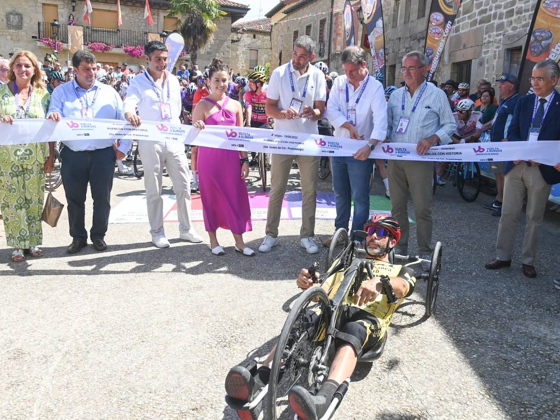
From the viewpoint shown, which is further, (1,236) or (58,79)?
(58,79)

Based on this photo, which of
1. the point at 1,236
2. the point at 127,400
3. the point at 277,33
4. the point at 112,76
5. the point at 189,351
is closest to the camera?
the point at 127,400

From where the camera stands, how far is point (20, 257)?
5.29 metres

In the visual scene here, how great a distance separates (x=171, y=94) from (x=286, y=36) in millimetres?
41370

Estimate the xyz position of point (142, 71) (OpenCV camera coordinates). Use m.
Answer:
(-1.61, -1.62, 5.84)

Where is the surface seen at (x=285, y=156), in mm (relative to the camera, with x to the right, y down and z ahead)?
(64, -617, 5772)

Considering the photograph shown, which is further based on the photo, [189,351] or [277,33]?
[277,33]

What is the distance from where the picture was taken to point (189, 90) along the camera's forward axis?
48.2ft

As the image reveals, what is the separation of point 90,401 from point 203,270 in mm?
2392

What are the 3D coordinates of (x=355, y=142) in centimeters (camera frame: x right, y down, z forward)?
(81, -73, 544)

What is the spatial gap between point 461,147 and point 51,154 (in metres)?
4.43

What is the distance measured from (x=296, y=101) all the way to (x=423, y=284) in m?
2.38

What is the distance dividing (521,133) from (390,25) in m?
20.4

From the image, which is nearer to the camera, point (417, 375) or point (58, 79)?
point (417, 375)

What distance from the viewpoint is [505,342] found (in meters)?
3.76

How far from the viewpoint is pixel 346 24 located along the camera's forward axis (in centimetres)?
1739

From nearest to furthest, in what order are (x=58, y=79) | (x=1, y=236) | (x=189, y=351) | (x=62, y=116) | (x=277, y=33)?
(x=189, y=351) → (x=62, y=116) → (x=1, y=236) → (x=58, y=79) → (x=277, y=33)

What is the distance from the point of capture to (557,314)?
4.32 m

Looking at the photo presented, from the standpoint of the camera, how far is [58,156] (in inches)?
443

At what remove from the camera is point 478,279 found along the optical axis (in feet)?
16.7

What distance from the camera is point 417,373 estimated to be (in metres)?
3.29

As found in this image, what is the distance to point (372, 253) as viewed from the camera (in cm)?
375

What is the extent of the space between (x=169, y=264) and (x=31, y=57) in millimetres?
2524
